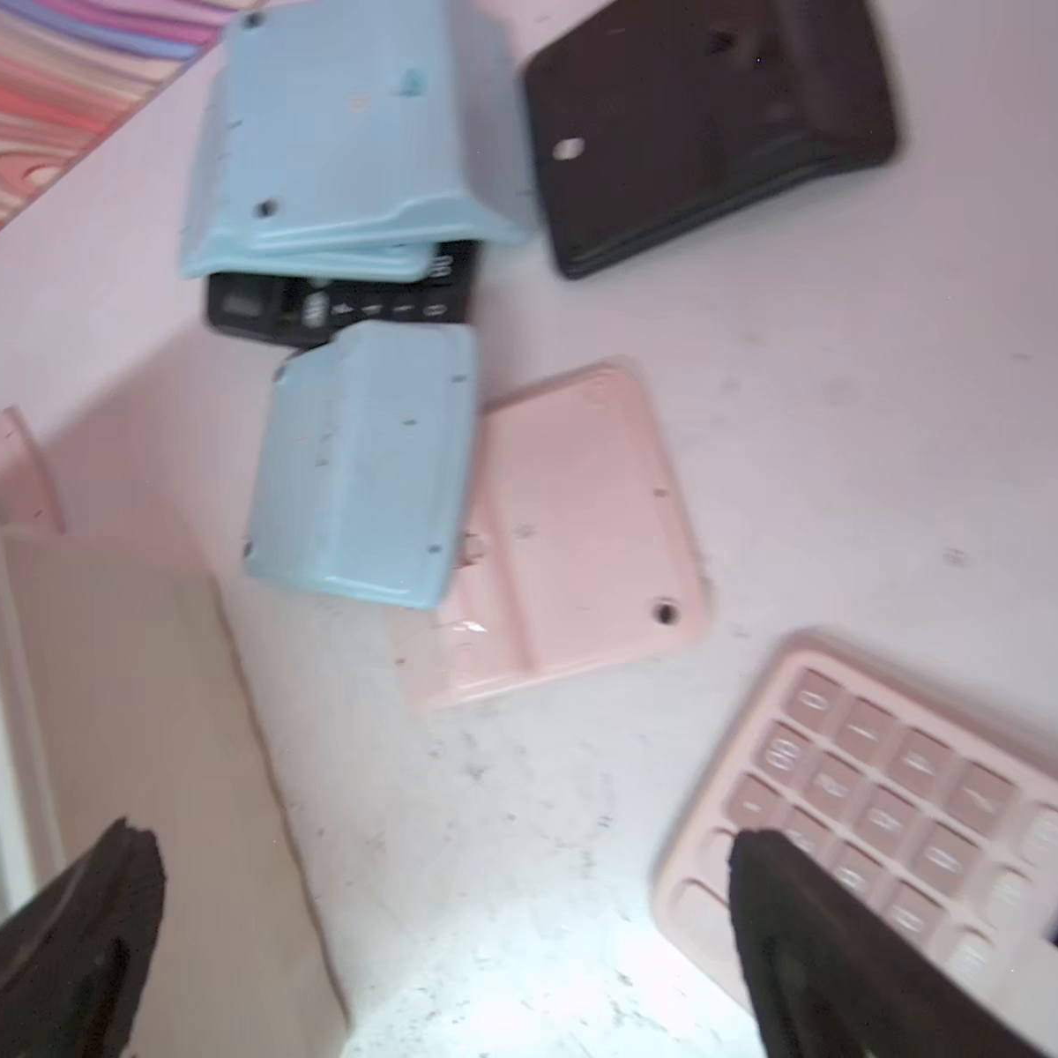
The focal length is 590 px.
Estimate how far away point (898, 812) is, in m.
0.207
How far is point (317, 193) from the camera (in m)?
0.288
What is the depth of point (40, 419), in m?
0.442
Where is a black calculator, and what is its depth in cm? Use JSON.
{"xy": [281, 310], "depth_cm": 33.4}
